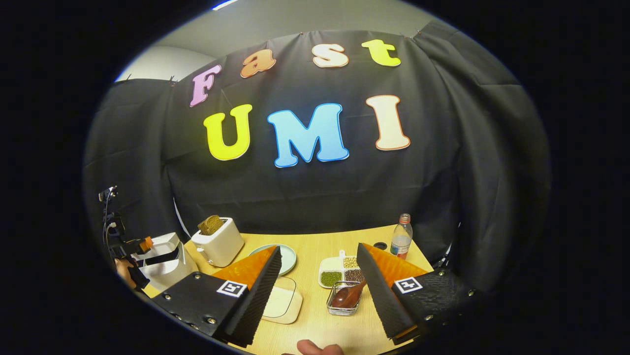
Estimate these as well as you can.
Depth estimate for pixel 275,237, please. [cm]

Pixel 275,237 sits about 72 cm away.

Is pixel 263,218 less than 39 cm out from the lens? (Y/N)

N

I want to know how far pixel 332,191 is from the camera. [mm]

It's about 747 mm away.

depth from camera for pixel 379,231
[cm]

I'd say 66 cm.

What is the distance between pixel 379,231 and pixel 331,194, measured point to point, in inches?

About 12 in, straight-line.

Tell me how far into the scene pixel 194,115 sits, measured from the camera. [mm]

The depth is 667 mm.

